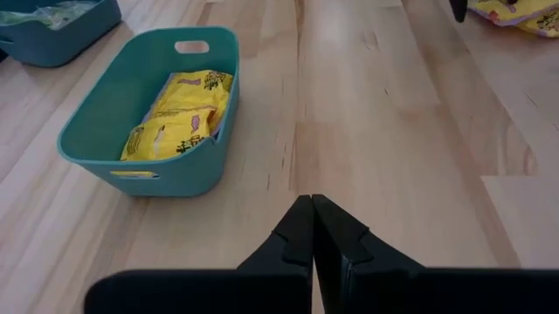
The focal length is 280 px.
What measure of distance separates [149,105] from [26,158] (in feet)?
0.397

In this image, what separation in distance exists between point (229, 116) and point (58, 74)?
261 millimetres

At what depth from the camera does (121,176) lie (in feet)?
0.607

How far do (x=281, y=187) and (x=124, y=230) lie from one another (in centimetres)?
12.0

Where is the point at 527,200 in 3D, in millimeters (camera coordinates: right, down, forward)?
(172, 28, 196)

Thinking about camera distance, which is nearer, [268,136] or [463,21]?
[268,136]

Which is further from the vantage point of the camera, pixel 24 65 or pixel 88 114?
pixel 24 65

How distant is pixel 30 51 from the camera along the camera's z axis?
32.4cm

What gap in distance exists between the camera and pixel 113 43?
1.223ft

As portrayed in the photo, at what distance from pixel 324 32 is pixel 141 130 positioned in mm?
240

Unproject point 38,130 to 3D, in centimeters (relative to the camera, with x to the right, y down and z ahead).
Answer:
(-24.3, -3.0, 28.1)

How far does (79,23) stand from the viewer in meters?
0.346

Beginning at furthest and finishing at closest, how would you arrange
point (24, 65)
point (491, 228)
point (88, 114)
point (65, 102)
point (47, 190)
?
point (24, 65)
point (65, 102)
point (47, 190)
point (88, 114)
point (491, 228)

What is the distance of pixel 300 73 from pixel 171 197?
0.590 ft

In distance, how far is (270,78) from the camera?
300mm

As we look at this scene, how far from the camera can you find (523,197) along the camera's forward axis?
19.7cm

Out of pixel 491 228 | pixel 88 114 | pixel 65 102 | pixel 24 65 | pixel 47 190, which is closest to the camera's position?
pixel 491 228

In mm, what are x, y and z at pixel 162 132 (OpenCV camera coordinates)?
(-95, -22, 227)

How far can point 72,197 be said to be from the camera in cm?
22.8

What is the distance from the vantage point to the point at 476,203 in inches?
7.78

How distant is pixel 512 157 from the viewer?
21.8cm

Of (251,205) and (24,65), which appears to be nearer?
(251,205)

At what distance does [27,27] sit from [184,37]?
0.190 m
